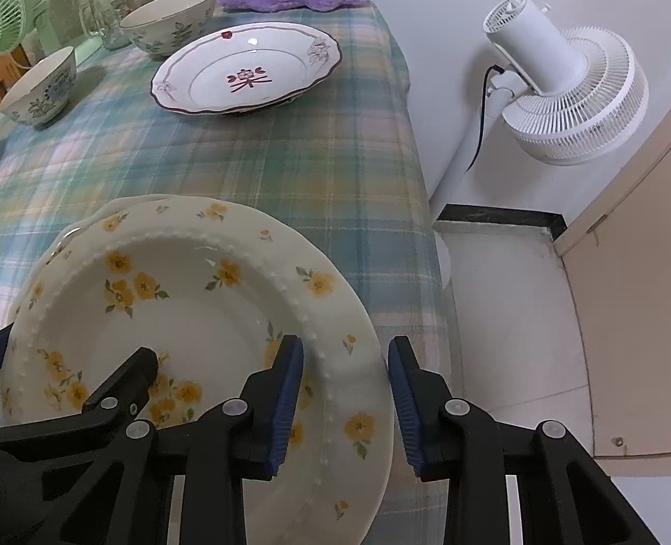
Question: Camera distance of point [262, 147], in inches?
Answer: Roughly 9.1 inches.

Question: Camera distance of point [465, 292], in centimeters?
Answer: I'd say 98.4 centimeters.

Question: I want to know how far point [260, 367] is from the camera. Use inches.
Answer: Around 5.7 inches.

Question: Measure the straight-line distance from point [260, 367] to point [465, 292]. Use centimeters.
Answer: Best guess: 95.2 centimeters.

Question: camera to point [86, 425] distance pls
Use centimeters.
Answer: 7.4 centimeters from the camera.

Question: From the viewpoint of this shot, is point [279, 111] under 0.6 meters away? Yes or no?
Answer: Yes.

